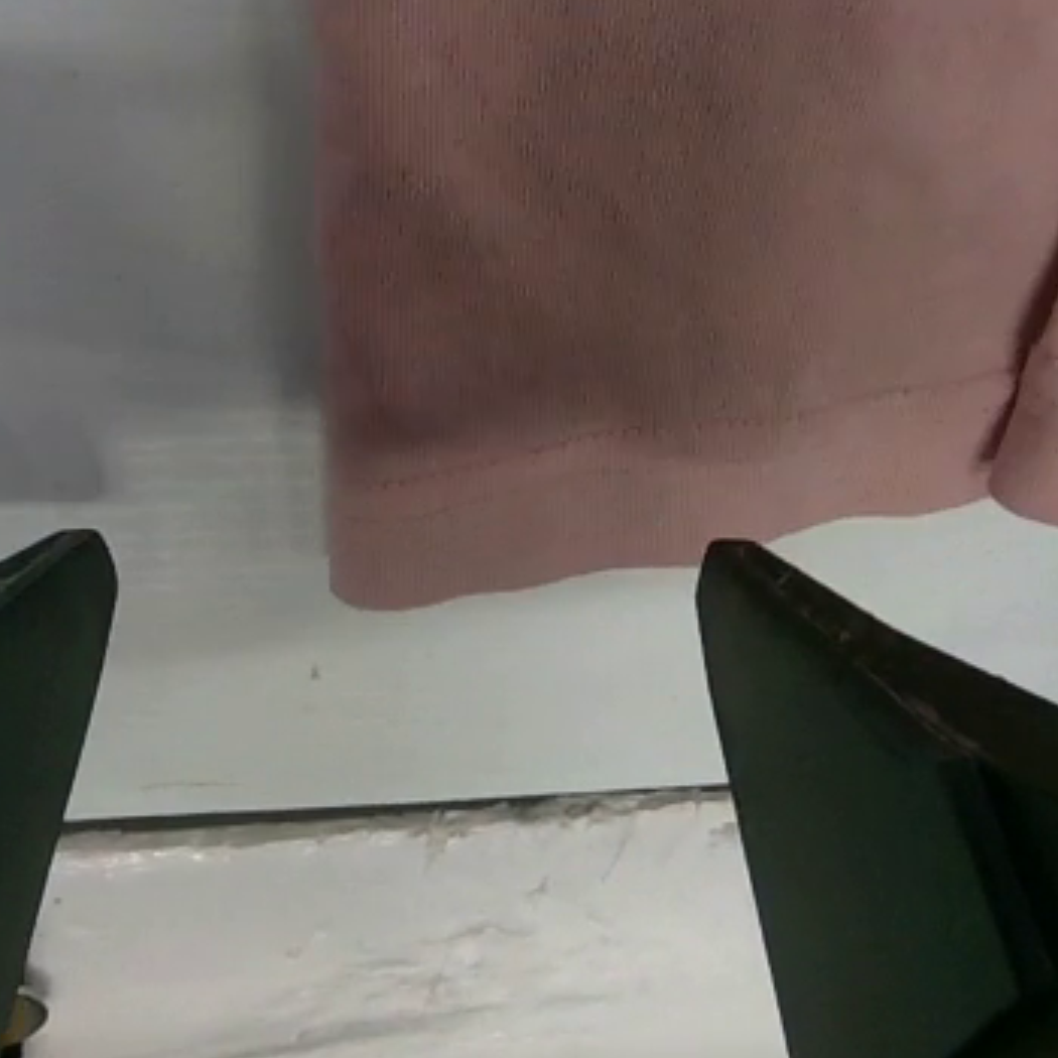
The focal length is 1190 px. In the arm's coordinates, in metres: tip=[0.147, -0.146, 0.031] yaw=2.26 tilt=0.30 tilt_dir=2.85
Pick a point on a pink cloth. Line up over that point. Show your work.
Pink cloth: pixel (878, 89)
Where the gripper would land: (374, 459)
Offset right in the image ≈ 0.062 m
Offset up in the image ≈ 0.049 m
Image right, in the arm's axes = (cos(yaw), sin(yaw)) = (cos(2.26), sin(2.26)) = (-0.636, 0.772)
Image up, in the arm's axes = (-sin(yaw), cos(yaw)) = (-0.772, -0.636)
Move = offset right * image right + offset up * image up = 0.062 * (-0.636, 0.772) + 0.049 * (-0.772, -0.636) = (-0.077, 0.017) m
Goal = tip + move = (0.147, -0.146) + (-0.077, 0.017) = (0.070, -0.129) m
Distance to move = sqrt((-0.077)^2 + 0.017^2) = 0.079 m
Lined up before the move (within 0.02 m)? 0.079 >= 0.02, so no
